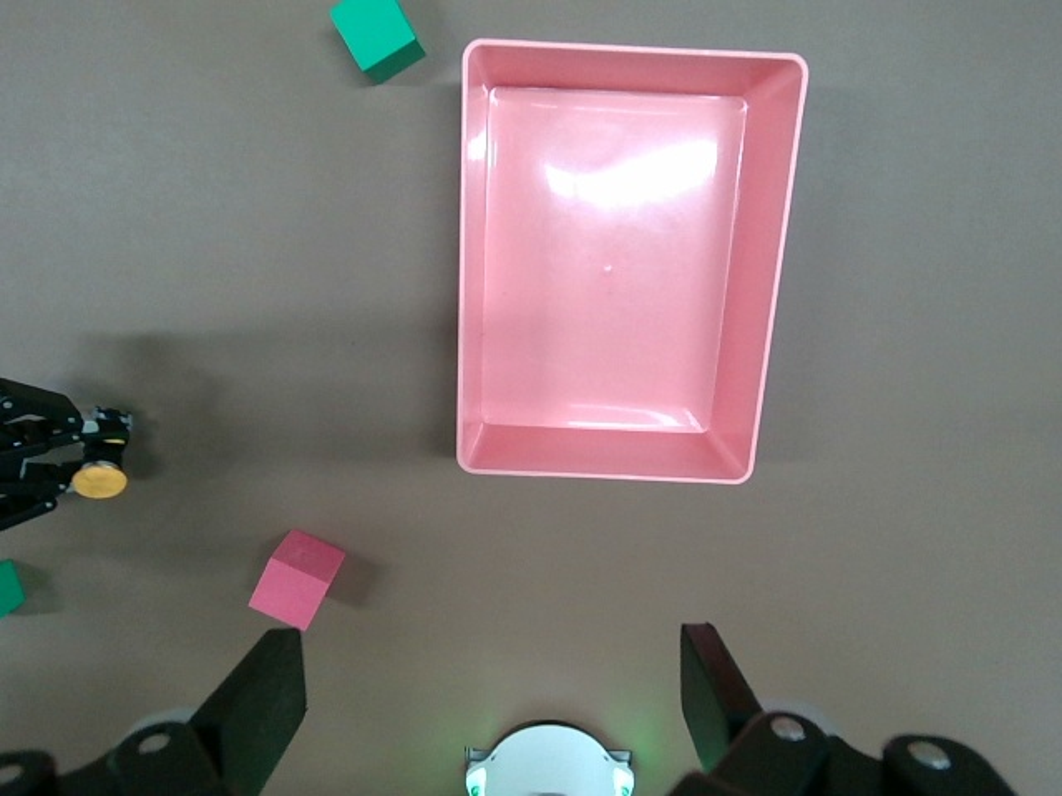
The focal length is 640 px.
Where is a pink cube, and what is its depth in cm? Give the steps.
Location: (304, 564)
Edges: (277, 618), (316, 539)
Span in pixels = √((316 − 277)² + (618 − 539)²) = 88 px
Actual span ≈ 8.1 cm
Depth = focal length × actual span / span in pixels = 640 × 8.1 / 88 = 58.9 cm
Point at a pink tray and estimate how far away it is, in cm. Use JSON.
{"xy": [628, 169], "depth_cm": 55.3}
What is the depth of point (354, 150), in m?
0.554
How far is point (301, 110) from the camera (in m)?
0.546
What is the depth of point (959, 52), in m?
0.525
